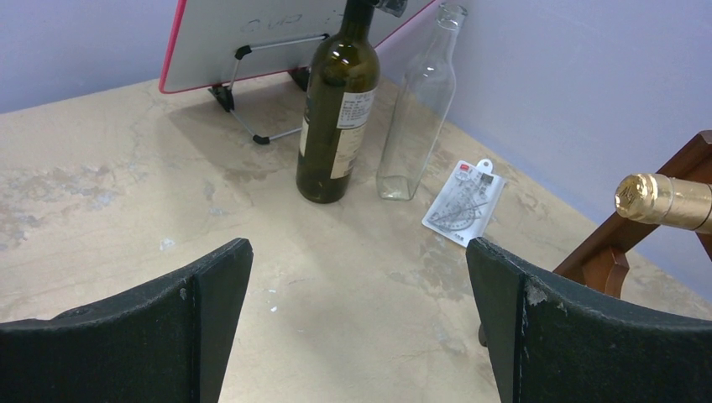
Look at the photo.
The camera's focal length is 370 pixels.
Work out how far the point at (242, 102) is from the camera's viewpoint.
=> approx. 622 millimetres
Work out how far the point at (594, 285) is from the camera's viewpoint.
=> approx. 328 millimetres
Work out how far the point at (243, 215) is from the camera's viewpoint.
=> approx. 468 millimetres
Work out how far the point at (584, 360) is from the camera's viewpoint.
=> approx. 72 millimetres
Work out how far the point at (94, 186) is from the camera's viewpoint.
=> approx. 458 millimetres
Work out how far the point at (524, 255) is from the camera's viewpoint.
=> approx. 503 millimetres
